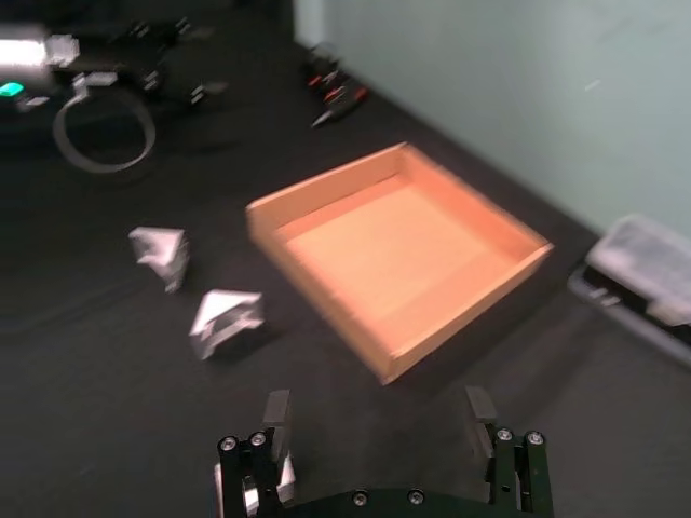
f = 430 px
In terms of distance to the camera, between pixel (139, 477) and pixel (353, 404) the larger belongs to pixel (353, 404).
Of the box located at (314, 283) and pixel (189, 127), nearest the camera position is the box located at (314, 283).
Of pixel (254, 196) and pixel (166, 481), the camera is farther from pixel (254, 196).
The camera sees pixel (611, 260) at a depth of three hundred eighty-two millimetres.
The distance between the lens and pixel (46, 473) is two hundred sixty-two millimetres.
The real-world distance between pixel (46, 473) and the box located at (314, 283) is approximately two hundred fifteen millimetres.
